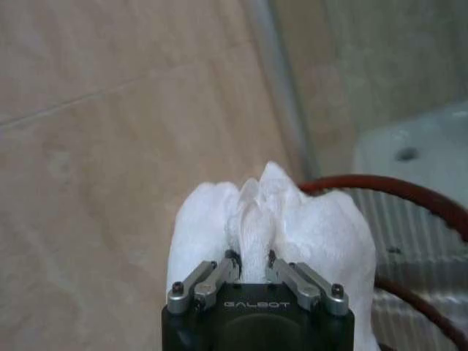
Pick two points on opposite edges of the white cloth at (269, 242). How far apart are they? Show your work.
Real size ≈ 19.7 cm
Edge pixels: (178, 213), (374, 275)
Size in the image = sqrt((374 - 178)^2 + (275 - 213)^2) = 206 px
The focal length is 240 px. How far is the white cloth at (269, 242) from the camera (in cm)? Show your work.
Distance from the camera = focal length * real size / size in the image = 240 * 19.7 / 206 = 23.0 cm
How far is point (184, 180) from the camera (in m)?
0.265
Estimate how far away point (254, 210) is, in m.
0.221
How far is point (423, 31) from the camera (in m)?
0.349
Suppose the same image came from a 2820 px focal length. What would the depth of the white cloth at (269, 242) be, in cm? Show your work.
Distance from the camera = focal length * real size / size in the image = 2820 * 19.7 / 206 = 269.7 cm
